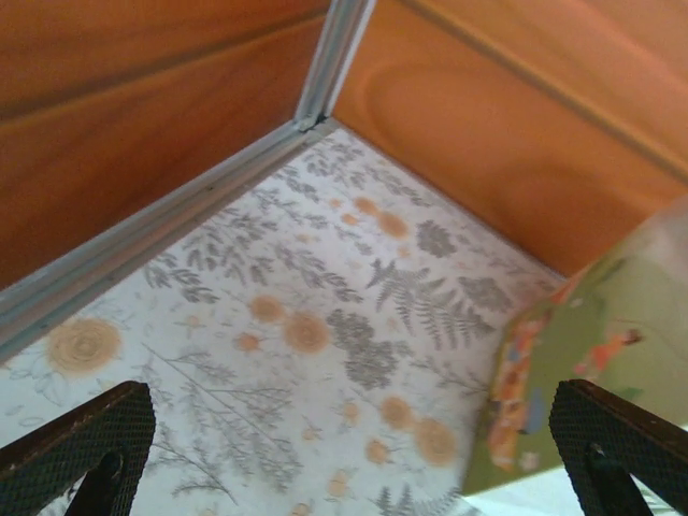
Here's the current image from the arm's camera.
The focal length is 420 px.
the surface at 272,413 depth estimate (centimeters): 33
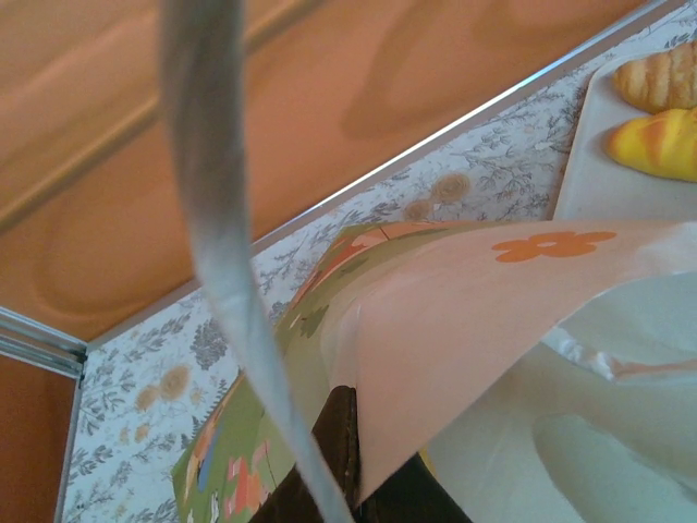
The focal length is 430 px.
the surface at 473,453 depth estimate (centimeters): 28
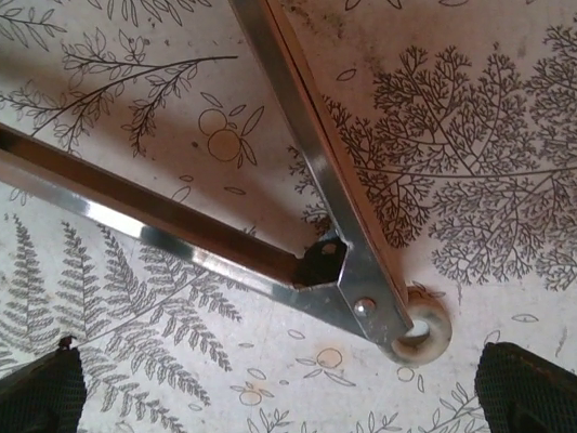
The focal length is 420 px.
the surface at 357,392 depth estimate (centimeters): 15
